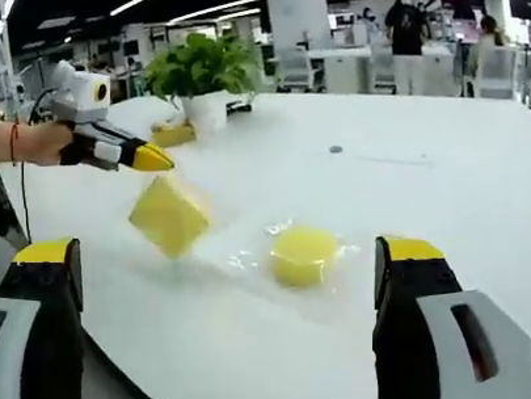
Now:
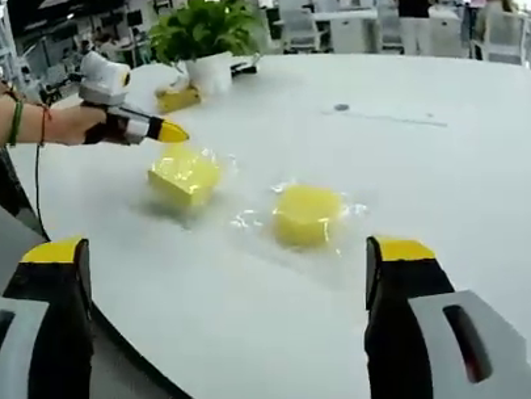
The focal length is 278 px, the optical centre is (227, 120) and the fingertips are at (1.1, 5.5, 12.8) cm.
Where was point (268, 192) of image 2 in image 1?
[264, 233]
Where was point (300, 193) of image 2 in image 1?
[296, 234]
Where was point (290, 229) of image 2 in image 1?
[286, 270]
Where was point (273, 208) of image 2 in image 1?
[270, 249]
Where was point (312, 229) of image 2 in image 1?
[308, 270]
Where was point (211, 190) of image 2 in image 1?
[205, 229]
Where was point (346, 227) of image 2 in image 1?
[341, 268]
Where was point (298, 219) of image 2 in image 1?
[294, 261]
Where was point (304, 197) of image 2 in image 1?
[300, 238]
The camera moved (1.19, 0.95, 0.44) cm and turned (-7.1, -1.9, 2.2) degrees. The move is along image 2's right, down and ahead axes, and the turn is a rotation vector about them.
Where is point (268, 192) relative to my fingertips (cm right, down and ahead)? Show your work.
Same point in image 1: (264, 233)
Lens distortion: small
Without the rotation = (264, 233) rotated by (7.1, 1.9, -2.2) degrees = (275, 193)
Shift in x = 275 − 268 = 7 px, too small to triangulate
Depth by eye ≈ 38.9 cm
Right of the camera ≈ 5.9 cm
Down from the camera ≈ 10.4 cm
From the fingertips = (right, down, depth) − fingertips = (5.9, 10.4, 38.9) − (1.1, 5.5, 12.8) = (4.8, 4.9, 26.1) cm
Between the fingers? no
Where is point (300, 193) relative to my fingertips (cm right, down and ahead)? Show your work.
Same point in image 1: (296, 234)
Lens distortion: too large to triangulate
Depth by eye ≈ 31.2 cm
Right of the camera ≈ 8.7 cm
Down from the camera ≈ 8.7 cm
From the fingertips = (right, down, depth) − fingertips = (8.7, 8.7, 31.2) − (1.1, 5.5, 12.8) = (7.6, 3.2, 18.4) cm
Between the fingers? no
